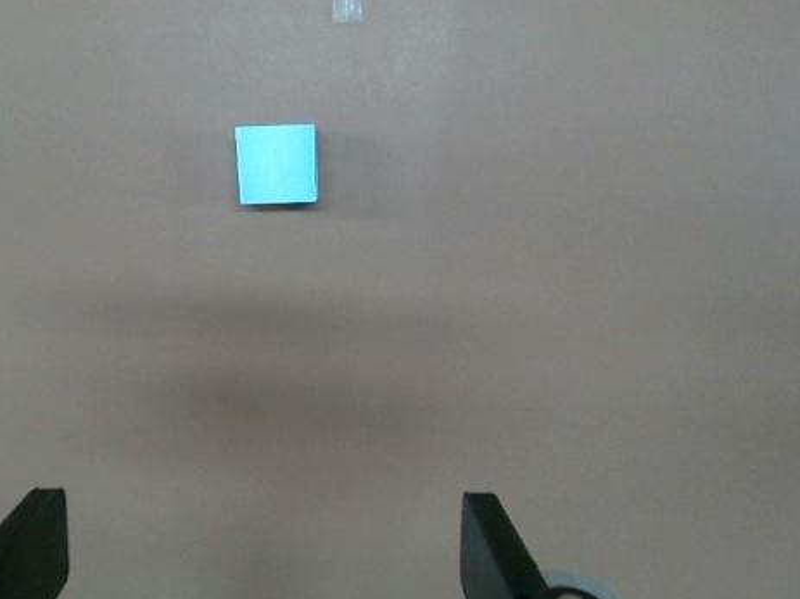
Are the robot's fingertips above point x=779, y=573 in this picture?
yes
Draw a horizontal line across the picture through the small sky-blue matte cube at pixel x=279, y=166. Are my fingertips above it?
no
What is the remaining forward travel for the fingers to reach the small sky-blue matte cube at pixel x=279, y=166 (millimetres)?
375 millimetres
